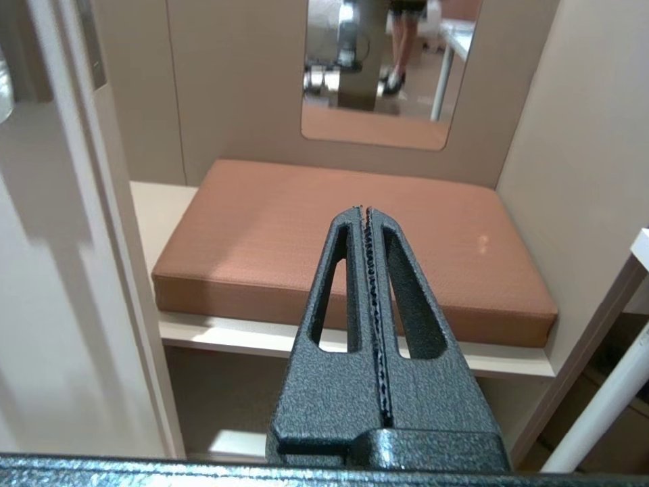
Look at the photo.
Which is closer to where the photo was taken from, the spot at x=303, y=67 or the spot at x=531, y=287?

Looks like the spot at x=531, y=287.

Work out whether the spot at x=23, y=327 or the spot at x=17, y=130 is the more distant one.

Probably the spot at x=23, y=327.

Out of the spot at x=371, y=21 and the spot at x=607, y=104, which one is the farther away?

The spot at x=371, y=21.

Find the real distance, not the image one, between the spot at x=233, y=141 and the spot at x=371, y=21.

It's about 407 millimetres.

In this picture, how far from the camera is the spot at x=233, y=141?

Looks like 1044 millimetres.

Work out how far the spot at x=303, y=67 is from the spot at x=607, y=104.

I get 573 millimetres.

